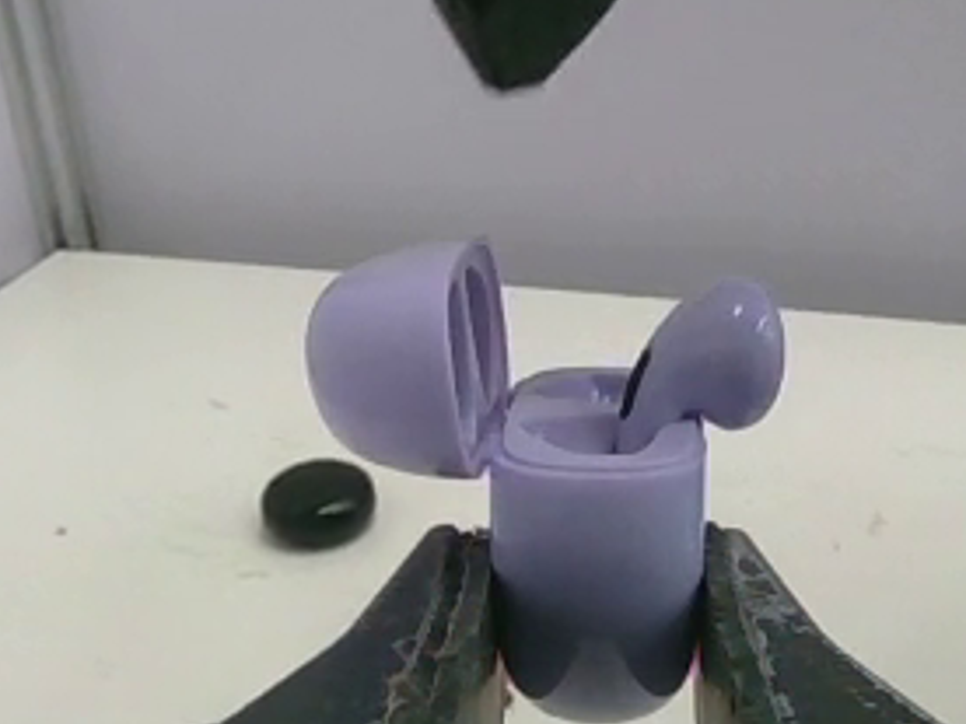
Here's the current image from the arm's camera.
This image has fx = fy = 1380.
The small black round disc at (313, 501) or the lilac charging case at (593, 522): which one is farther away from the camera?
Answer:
The small black round disc.
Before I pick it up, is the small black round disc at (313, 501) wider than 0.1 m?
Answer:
No.
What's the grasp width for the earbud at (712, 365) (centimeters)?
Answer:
1.6 cm.
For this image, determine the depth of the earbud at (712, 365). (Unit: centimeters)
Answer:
13.3 cm.
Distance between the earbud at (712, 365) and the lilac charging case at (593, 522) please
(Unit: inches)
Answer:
0.8 in.
